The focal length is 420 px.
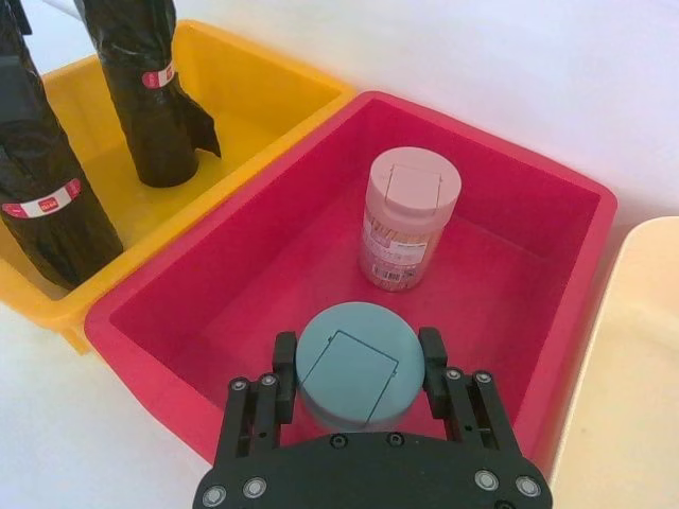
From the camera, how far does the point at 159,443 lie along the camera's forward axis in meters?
0.214

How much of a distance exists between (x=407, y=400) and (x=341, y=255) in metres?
0.155

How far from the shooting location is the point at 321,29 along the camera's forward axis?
0.315 m

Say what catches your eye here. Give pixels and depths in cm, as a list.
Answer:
- grey-lidded jar [350,366]: 15.3 cm
- flapped roll [149,106]: 26.5 cm
- garbage bag [44,203]: 20.3 cm
- pink jar [408,223]: 21.8 cm

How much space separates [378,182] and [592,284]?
0.122 m

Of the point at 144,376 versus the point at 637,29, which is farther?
the point at 637,29

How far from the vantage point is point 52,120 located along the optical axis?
19.2cm

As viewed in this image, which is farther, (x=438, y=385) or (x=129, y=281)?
(x=129, y=281)

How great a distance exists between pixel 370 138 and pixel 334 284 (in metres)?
0.116

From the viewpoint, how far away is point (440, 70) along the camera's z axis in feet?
0.923

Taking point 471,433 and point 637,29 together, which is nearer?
point 471,433

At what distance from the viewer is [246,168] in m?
0.240

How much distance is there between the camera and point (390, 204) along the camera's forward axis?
21.5 cm

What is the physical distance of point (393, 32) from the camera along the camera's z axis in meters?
0.284

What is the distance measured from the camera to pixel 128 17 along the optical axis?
0.728 feet

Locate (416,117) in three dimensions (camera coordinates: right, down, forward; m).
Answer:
(0.051, -0.094, 0.284)

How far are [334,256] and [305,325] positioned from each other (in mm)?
56

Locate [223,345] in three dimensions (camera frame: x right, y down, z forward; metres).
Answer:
(-0.069, 0.054, 0.244)
